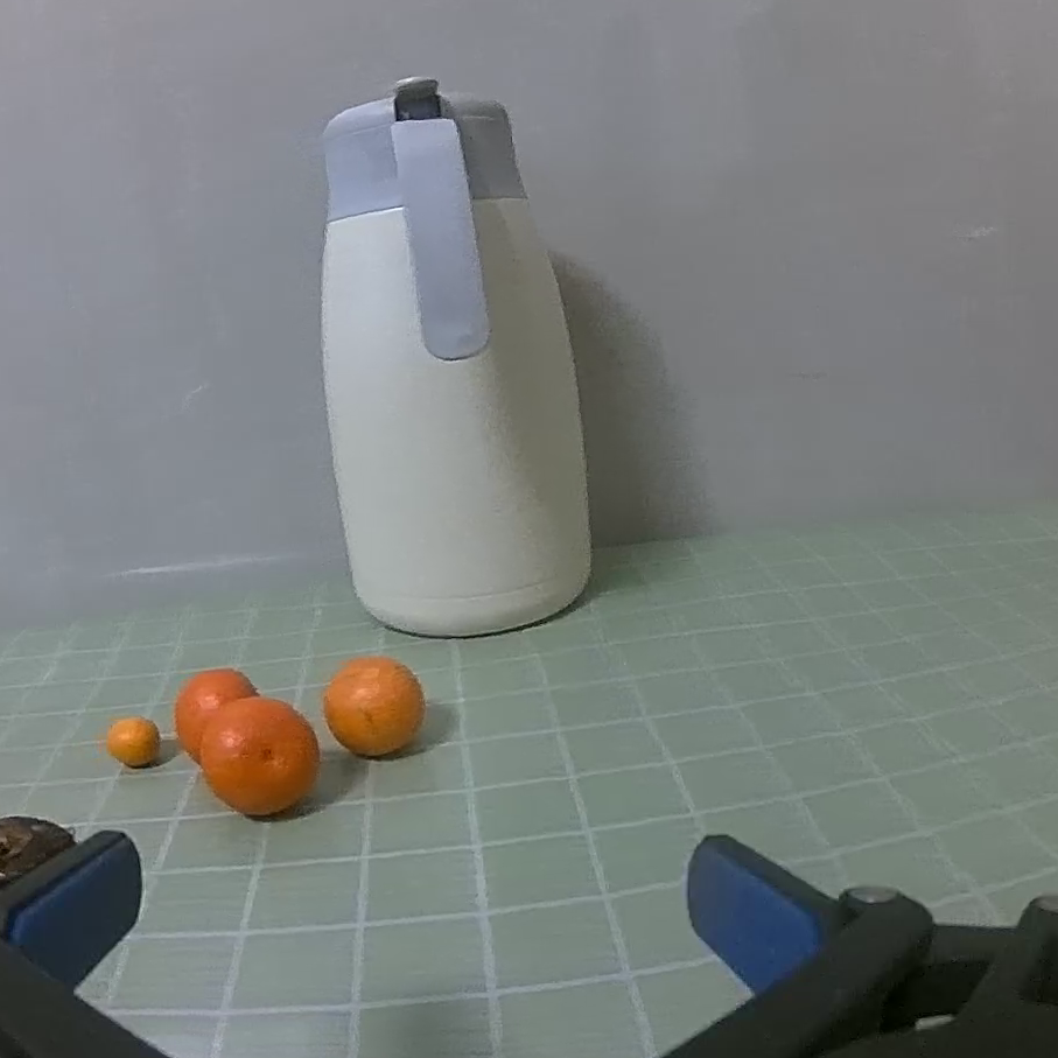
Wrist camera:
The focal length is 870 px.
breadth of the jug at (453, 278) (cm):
11.8
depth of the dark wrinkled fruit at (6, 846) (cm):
25.6
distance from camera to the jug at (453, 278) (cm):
31.8
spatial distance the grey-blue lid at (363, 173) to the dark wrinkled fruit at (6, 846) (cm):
31.6
